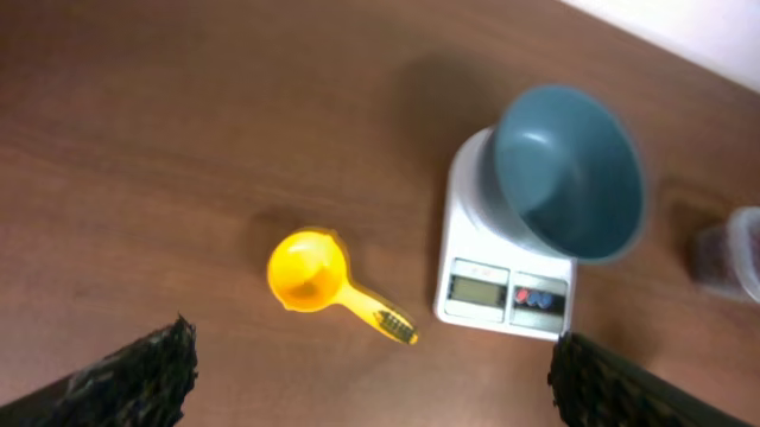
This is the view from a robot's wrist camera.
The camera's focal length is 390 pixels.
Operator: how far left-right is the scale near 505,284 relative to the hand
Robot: 5.0 inches right
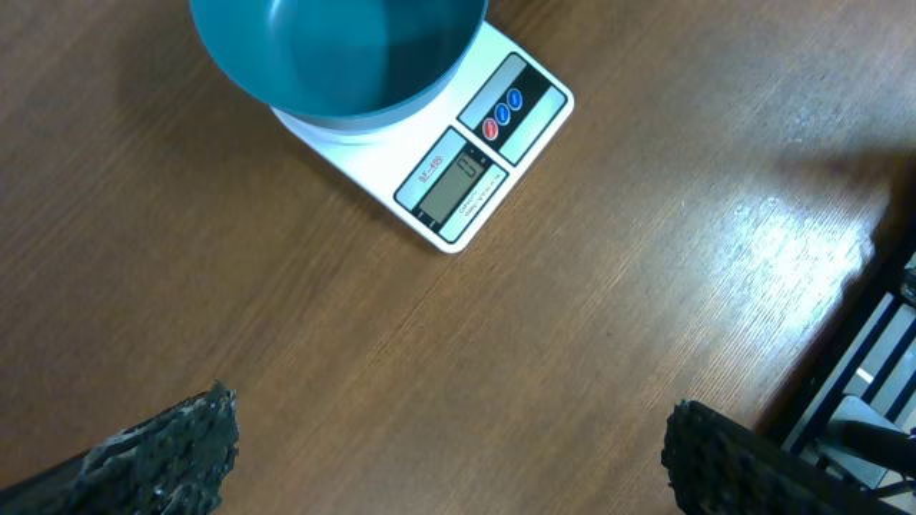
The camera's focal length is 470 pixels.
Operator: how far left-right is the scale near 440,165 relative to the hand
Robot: 0.5 inches left
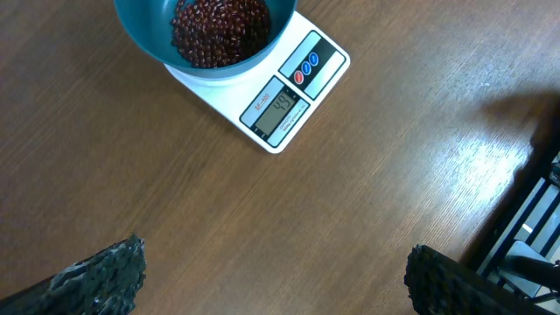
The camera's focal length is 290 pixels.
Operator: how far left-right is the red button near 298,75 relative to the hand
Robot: 0.9 inches right
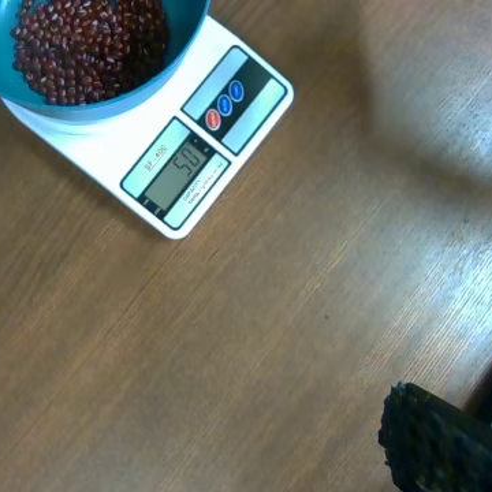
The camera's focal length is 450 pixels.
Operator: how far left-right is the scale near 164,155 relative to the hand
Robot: 0.6 inches left
